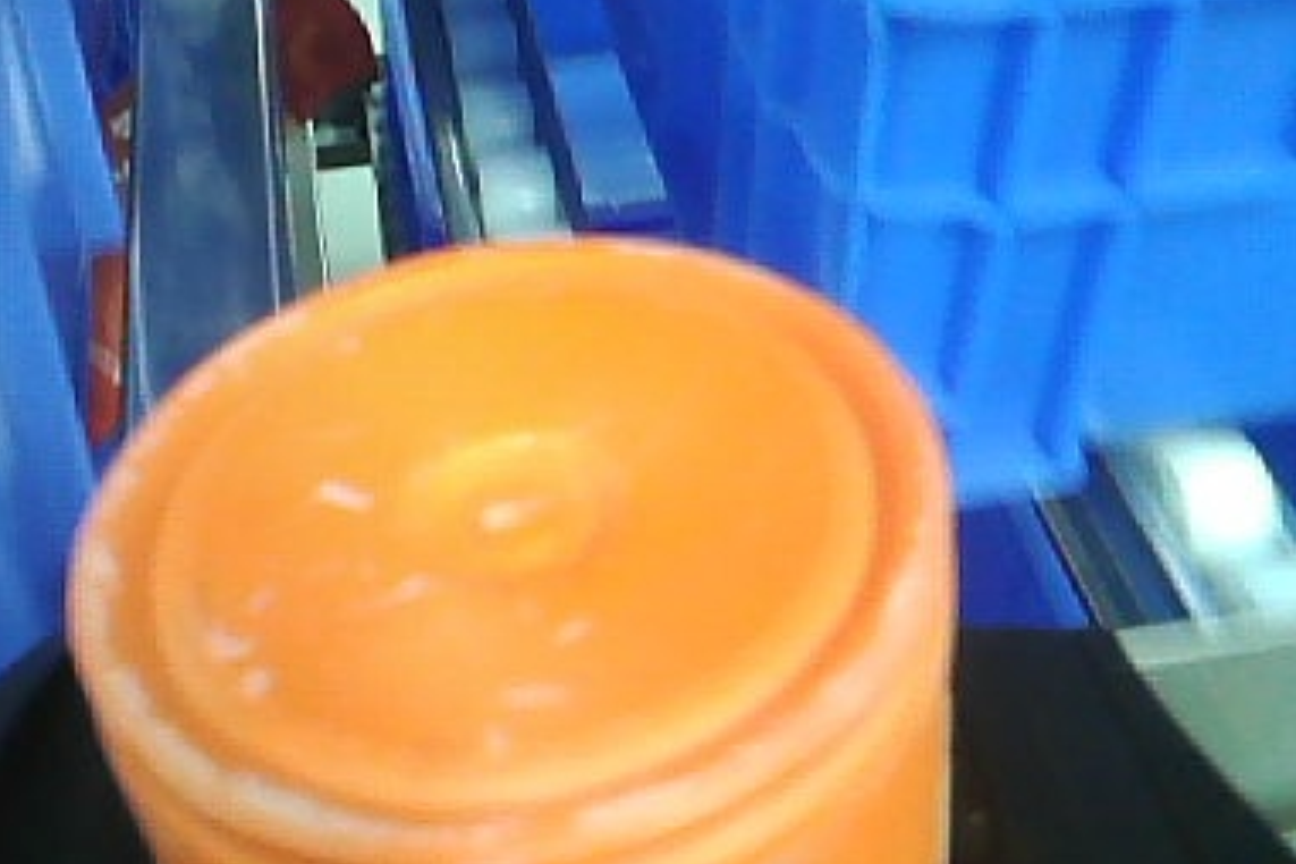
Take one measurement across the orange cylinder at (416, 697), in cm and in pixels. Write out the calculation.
Actual size ~ 4.2 cm
Edges: (90, 697), (947, 697)
Size in pixels = 947 - 90 = 857 px
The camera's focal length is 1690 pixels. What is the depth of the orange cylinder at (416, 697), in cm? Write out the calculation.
Depth = focal length * actual size / size in pixels = 1690 * 4.2 / 857 = 8.3 cm
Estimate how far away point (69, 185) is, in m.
0.408
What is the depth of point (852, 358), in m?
0.093
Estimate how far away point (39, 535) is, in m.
0.328
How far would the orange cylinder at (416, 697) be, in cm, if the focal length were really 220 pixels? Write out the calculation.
Depth = focal length * actual size / size in pixels = 220 * 4.2 / 857 = 1.1 cm
